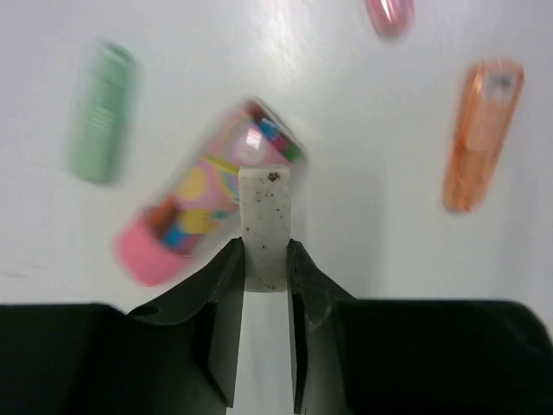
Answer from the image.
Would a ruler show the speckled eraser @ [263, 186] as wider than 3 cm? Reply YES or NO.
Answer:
NO
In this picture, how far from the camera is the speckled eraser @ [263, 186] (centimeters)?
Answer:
13.3 cm
